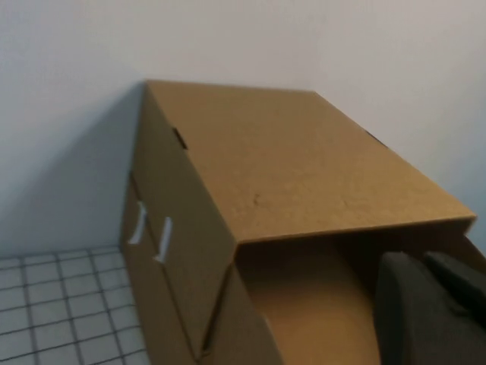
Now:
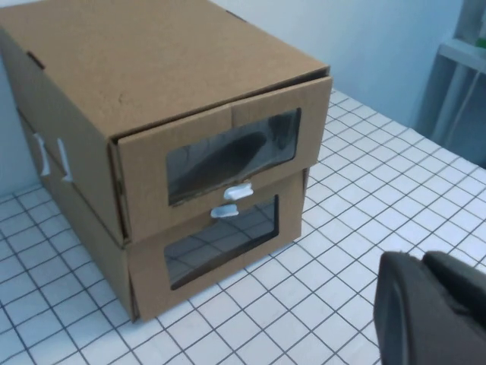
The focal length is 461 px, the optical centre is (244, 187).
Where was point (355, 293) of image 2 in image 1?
out of view
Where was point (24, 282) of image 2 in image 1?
[73, 354]
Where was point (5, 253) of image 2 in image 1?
[61, 316]
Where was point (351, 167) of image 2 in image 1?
hidden
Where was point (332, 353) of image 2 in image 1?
out of view
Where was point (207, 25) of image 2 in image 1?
[344, 140]
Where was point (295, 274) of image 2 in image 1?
out of view
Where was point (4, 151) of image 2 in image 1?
[96, 209]
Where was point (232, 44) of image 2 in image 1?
[371, 166]
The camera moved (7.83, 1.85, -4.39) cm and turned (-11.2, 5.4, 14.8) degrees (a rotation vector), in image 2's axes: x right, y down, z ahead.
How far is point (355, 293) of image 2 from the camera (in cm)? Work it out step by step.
Same point in image 1: out of view, so can't triangulate
Depth by eye ≈ 62.5 cm
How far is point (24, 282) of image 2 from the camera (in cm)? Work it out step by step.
Same point in image 1: (73, 354)
Lens distortion: small
Corrected for the turn = (73, 354) rotated by (11.2, -5.4, -14.8) degrees = (70, 304)
Parallax in x = 70 - 24 = 46 px
Pixels from centre = 70 - 244 = -174 px
Depth = (focal length × move right - pixels from centre × move ahead) / parallax = (461 × 7.83 - (-174) × (-4.39)) / 46 = (3609.63 - 763.86) / 46 = 2845.77 / 46 = 61.9 cm
